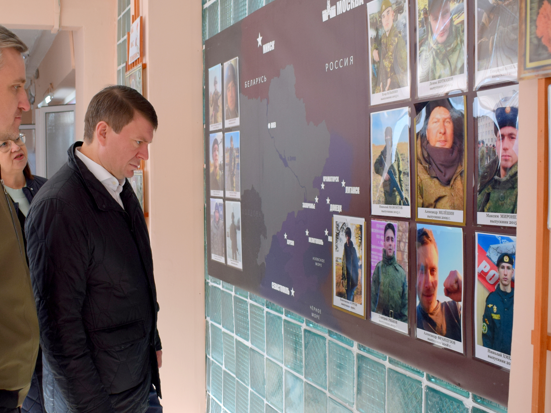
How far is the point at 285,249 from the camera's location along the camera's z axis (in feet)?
8.00

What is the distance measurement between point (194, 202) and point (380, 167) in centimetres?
185

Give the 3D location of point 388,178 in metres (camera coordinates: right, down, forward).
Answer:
(0.34, -0.08, 1.78)

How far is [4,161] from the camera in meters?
2.75

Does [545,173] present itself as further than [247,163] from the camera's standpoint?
No

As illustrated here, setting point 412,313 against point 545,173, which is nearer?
point 545,173

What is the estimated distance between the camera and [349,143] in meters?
1.96

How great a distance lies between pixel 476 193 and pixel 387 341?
59 centimetres

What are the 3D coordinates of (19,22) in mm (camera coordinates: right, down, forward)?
(-2418, -1738, 5404)

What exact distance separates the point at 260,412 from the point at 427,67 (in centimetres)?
188

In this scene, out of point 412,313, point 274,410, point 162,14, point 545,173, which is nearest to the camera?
point 545,173

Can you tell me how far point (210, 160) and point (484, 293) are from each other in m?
2.09

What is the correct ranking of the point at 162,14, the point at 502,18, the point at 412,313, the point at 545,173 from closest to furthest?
the point at 545,173, the point at 502,18, the point at 412,313, the point at 162,14

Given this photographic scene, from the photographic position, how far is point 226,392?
325 cm

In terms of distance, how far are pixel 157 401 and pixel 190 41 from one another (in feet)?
7.03

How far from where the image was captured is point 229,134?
2.99m

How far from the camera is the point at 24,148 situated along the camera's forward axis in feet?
9.36

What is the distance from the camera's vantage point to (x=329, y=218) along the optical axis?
2.09 meters

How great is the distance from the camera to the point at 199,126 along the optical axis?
3459mm

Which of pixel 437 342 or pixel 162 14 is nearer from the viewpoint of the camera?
pixel 437 342

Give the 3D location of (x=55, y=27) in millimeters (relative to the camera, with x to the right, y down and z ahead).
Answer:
(-2099, -1708, 5470)

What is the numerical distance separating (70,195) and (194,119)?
173 centimetres

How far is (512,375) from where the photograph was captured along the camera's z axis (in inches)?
50.0
